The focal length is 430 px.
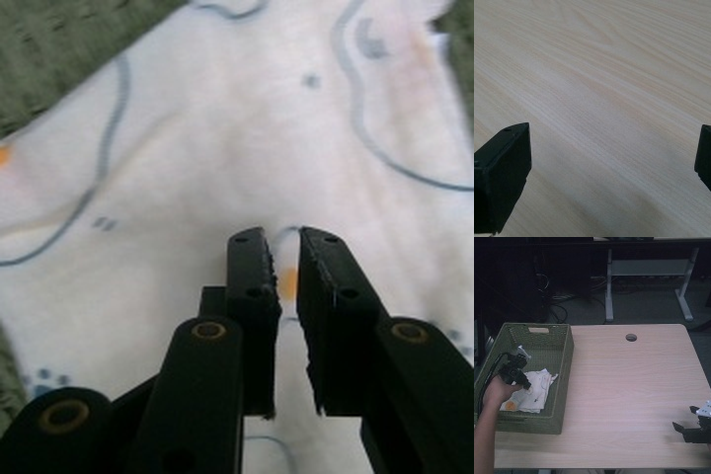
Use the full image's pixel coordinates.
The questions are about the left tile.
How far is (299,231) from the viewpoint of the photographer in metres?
0.11

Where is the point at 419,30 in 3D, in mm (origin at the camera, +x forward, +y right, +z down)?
(119, 51, -58)

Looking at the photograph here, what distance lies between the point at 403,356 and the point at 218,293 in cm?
4.0

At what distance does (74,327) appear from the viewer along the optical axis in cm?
12.8

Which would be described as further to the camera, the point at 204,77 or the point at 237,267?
the point at 204,77

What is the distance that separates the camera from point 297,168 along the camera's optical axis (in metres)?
0.12

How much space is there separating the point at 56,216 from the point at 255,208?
0.06 meters

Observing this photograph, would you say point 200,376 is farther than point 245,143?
No

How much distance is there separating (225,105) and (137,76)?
0.081 ft

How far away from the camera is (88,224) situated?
0.402 ft

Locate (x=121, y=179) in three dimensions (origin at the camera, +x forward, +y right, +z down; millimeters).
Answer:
(118, -32, -16)

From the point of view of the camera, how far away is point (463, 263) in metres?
0.12

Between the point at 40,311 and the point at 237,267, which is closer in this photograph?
the point at 237,267

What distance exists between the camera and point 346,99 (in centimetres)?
12.1

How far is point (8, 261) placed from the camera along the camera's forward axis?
122 millimetres

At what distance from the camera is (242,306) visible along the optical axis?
77 mm

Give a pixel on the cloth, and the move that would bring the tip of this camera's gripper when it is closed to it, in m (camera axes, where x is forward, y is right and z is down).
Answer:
[222,149], offset (0.006, -0.016, -0.032)

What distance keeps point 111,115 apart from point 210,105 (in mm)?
26
